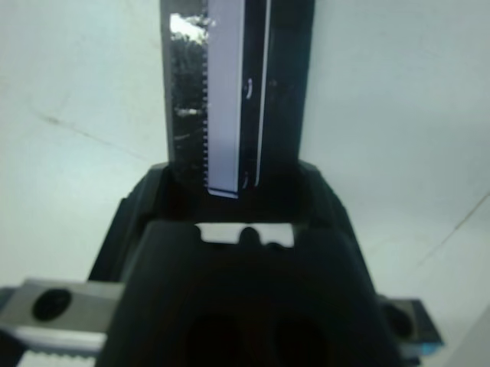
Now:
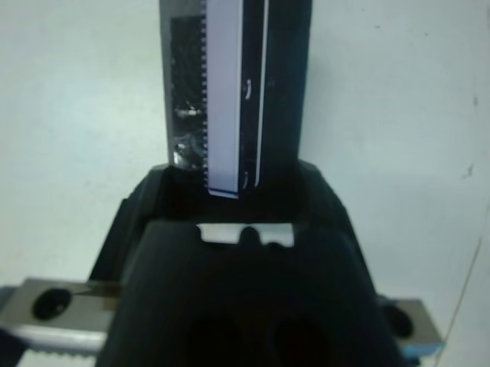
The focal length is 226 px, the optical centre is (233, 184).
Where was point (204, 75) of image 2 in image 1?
moved
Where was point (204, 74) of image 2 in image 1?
moved
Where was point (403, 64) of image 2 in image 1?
out of view
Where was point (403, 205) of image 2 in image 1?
out of view
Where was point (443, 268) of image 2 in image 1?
out of view
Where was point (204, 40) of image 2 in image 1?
moved
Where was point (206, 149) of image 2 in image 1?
moved
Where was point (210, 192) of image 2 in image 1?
moved
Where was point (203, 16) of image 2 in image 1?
moved
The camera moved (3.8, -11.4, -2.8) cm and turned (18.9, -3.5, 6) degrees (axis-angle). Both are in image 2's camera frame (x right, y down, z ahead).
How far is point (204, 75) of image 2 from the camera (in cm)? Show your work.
Same point in image 1: it moved, so can't triangulate
Estimated depth ≈ 8.4 cm
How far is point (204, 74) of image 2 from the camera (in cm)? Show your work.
Same point in image 1: it moved, so can't triangulate
Estimated depth ≈ 8.4 cm
